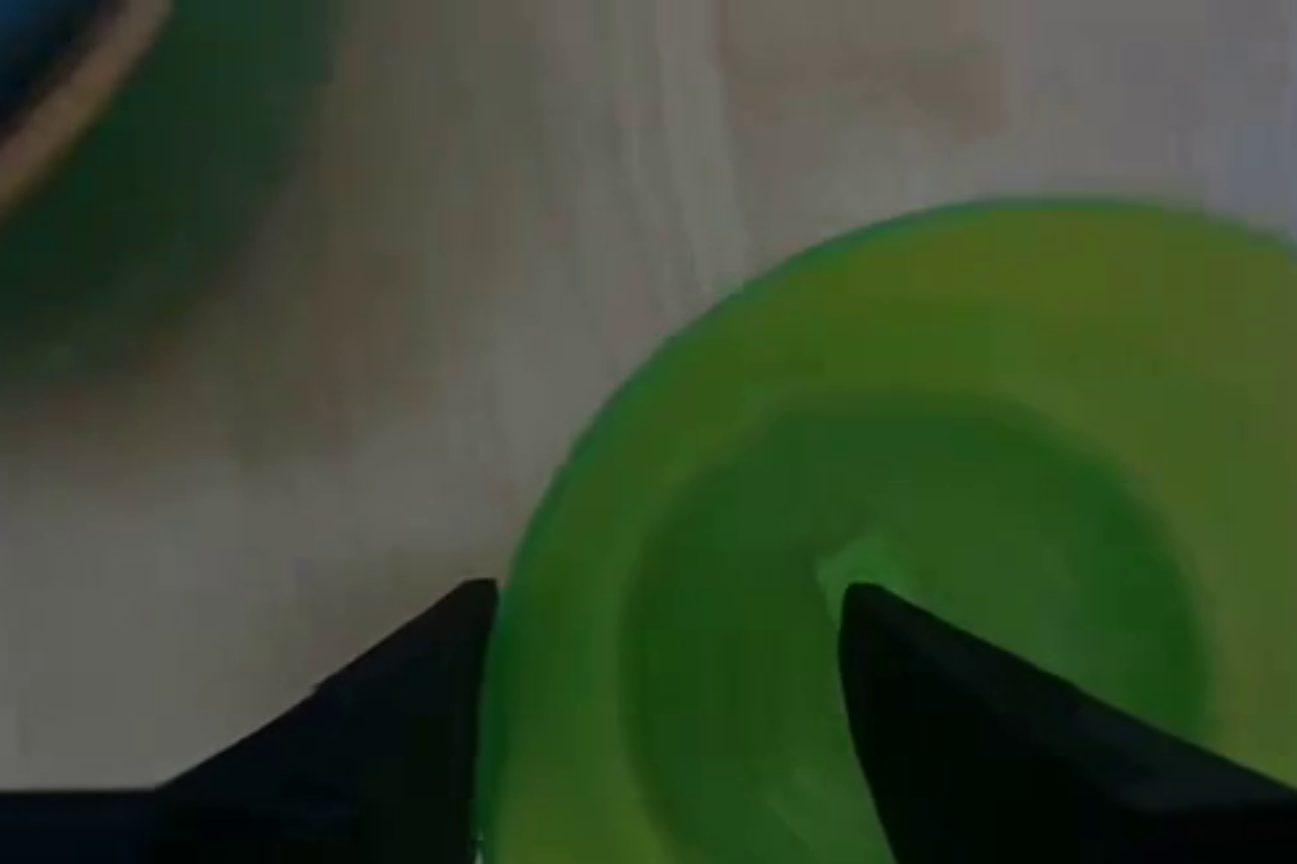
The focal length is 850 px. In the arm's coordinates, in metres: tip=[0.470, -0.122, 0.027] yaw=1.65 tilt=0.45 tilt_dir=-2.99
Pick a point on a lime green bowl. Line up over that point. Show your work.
Lime green bowl: at (917, 529)
Going straight down, the gripper lands at: (655, 612)
Gap right in the image ~ 0.041 m
Gap up in the image ~ 0.012 m
Image right, in the arm's axes = (cos(yaw), sin(yaw)) = (cos(1.65), sin(1.65)) = (-0.079, 0.997)
Image up, in the arm's axes = (-sin(yaw), cos(yaw)) = (-0.997, -0.079)
Move = gap right * image right + gap up * image up = 0.041 * (-0.079, 0.997) + 0.012 * (-0.997, -0.079) = (-0.015, 0.040) m
New position = tip + move = (0.470, -0.122) + (-0.015, 0.040) = (0.455, -0.082) m
Distance to move = sqrt((-0.015)**2 + 0.040**2) = 0.043 m
Already lined up (within 0.02 m)? 0.043 >= 0.02, so no
